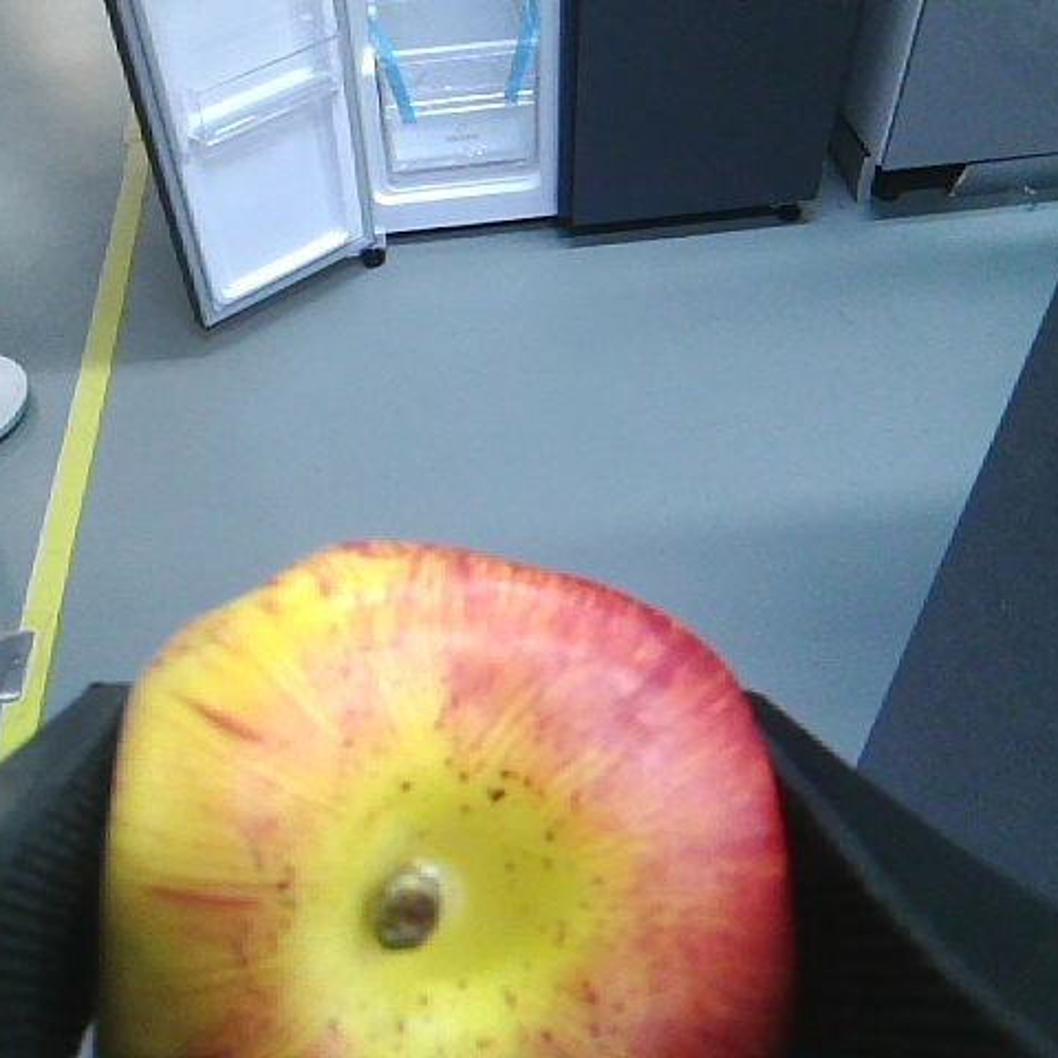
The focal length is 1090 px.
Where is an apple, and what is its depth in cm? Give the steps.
Position in the image: (446, 803)
Endpoints: (113, 800), (776, 800)
Size in pixels = 776 - 113 = 663 px
Actual size ≈ 5.7 cm
Depth = focal length · actual size / size in pixels = 1090 · 5.7 / 663 = 9.4 cm
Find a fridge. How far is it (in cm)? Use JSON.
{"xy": [314, 126], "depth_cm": 182.9}
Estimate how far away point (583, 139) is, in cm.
194.4
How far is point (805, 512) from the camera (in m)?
1.582
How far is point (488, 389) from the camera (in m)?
1.821
